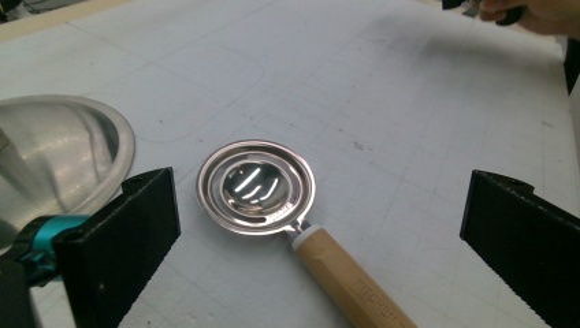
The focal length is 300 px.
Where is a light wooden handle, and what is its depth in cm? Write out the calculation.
Position in the image: (356, 283)
Endpoints: (335, 303), (366, 274)
Apparent size = √((366 - 335)² + (303 - 274)²) = 42 px
Actual size ≈ 2.1 cm
Distance from the camera = focal length · actual size / apparent size = 300 · 2.1 / 42 = 15.0 cm
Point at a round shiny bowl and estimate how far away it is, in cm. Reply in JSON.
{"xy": [256, 186], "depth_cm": 19.4}
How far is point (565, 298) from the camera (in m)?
0.062
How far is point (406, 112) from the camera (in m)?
0.280
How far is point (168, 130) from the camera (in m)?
0.229
